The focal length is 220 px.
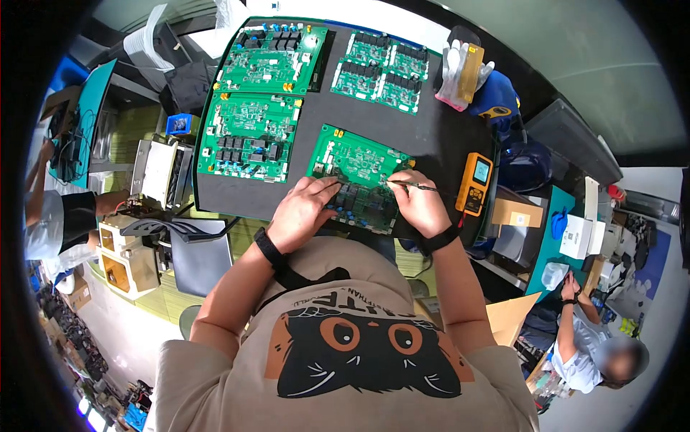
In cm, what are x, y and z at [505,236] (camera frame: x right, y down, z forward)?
(86.7, 10.4, 111.8)

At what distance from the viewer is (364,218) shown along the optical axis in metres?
0.451

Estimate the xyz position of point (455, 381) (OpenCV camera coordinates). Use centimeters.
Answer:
(9.5, 16.3, 16.3)

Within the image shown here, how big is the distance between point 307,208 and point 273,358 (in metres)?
0.220

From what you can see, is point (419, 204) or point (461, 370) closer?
point (461, 370)

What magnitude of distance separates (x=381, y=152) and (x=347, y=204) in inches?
4.95

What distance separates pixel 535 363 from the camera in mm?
1319

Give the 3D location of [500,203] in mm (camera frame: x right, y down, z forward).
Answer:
(447, -48, 603)

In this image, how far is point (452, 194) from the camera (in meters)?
0.486

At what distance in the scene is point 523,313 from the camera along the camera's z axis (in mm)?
646

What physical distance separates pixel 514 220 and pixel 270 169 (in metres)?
0.761

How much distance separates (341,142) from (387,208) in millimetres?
162

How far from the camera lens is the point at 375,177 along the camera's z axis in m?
0.435

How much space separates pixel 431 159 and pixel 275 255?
37.6cm

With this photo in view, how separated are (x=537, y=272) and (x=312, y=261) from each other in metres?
1.004

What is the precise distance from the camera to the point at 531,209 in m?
0.657

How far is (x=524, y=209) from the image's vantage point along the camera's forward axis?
2.118 feet

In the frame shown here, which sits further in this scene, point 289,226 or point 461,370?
point 289,226

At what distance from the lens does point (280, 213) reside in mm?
334

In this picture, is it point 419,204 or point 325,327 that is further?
point 419,204

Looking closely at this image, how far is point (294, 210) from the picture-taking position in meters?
0.323
